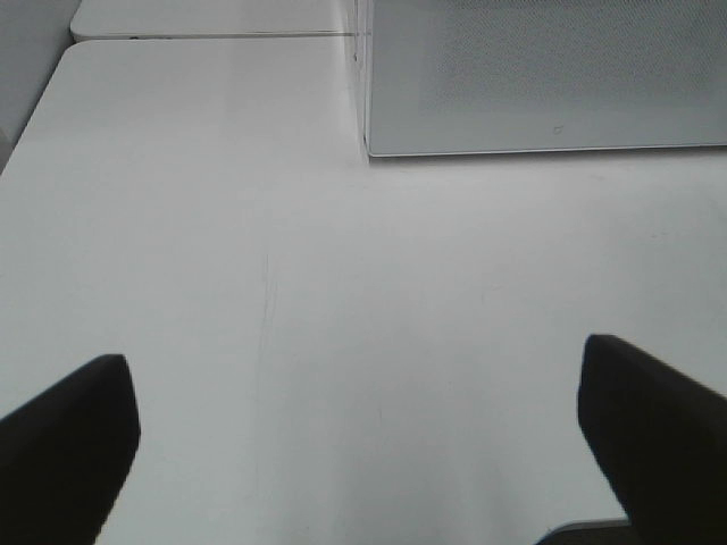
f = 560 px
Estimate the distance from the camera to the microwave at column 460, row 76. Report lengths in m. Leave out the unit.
0.475
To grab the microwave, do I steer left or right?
right
